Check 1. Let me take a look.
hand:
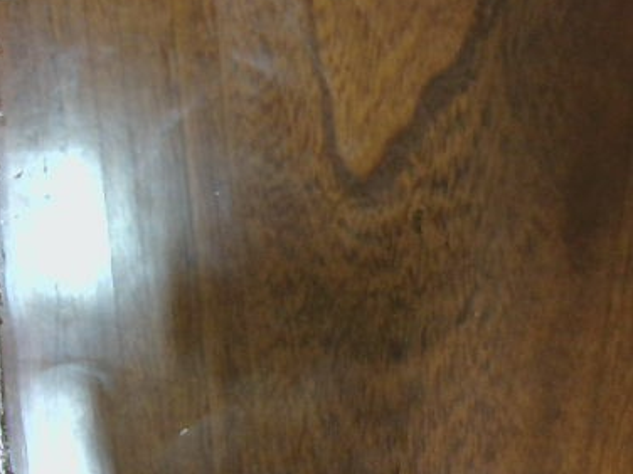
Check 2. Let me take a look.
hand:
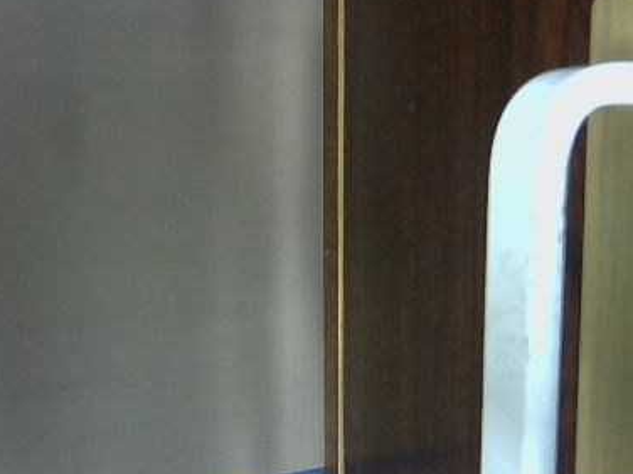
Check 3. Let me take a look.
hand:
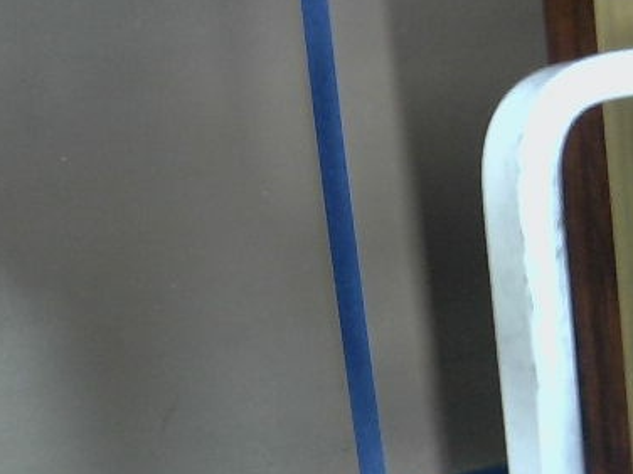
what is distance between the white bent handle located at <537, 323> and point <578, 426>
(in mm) about 20 millimeters
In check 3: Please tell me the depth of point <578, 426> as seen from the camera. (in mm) about 133 millimeters
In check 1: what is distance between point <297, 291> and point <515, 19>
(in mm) about 91 millimeters
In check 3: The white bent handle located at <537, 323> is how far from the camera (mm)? about 128 millimeters
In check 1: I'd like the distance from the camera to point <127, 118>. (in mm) about 201 millimeters
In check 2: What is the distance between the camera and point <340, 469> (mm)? about 298 millimeters
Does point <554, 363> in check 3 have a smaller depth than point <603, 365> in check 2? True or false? true
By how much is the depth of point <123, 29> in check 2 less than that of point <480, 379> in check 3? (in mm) 46 millimeters
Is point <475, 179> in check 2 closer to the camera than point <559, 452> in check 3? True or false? false
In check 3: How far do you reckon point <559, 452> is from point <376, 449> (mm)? about 164 millimeters
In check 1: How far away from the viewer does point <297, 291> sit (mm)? about 212 millimeters
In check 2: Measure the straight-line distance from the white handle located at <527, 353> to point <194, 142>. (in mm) about 162 millimeters
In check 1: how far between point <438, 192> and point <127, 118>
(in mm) about 84 millimeters
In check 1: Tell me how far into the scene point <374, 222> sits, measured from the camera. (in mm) about 210 millimeters
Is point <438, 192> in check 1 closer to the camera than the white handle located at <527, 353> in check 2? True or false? false
